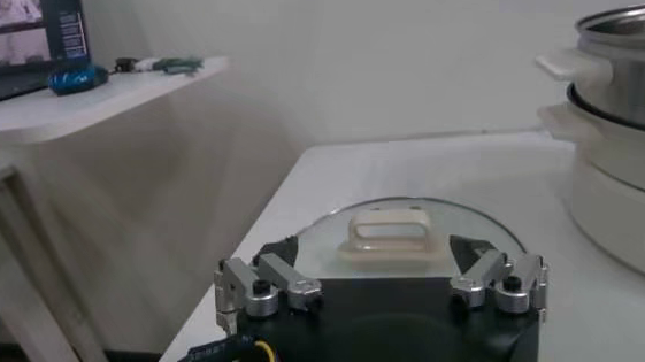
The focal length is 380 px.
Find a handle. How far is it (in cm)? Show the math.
Pixel: (570, 66)
Edges: (537, 58), (612, 74)
Apparent size = sqrt((612 - 537)**2 + (74 - 58)**2) = 77 px
True size ~ 7.5 cm
Distance from the camera = focal length * true size / apparent size = 380 * 7.5 / 77 = 37.0 cm
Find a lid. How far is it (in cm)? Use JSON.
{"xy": [340, 254], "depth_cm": 41.0}
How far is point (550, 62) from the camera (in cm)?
36.5
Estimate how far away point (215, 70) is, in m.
0.597
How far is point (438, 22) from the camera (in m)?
0.662
